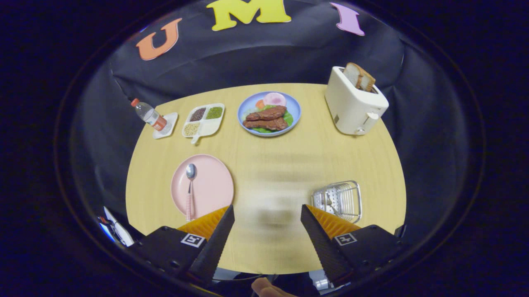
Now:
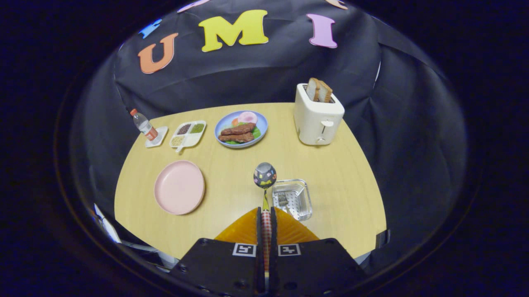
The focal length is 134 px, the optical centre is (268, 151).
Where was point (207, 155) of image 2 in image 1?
[231, 146]
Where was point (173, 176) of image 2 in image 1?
[192, 173]
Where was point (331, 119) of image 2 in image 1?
[376, 112]
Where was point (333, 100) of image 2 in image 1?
[375, 90]
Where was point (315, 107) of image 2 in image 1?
[362, 96]
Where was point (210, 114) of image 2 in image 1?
[228, 95]
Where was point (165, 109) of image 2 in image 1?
[172, 93]
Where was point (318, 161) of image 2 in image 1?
[355, 153]
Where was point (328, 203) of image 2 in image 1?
[364, 199]
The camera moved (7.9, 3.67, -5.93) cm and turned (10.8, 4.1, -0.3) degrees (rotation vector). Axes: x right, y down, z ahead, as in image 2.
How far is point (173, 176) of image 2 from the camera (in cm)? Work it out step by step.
Same point in image 1: (192, 173)
Lens distortion: too large to triangulate
Depth by eye ~ 37.3 cm
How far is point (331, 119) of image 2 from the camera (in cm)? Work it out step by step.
Same point in image 1: (376, 112)
Lens distortion: too large to triangulate
Depth by eye ~ 33.8 cm
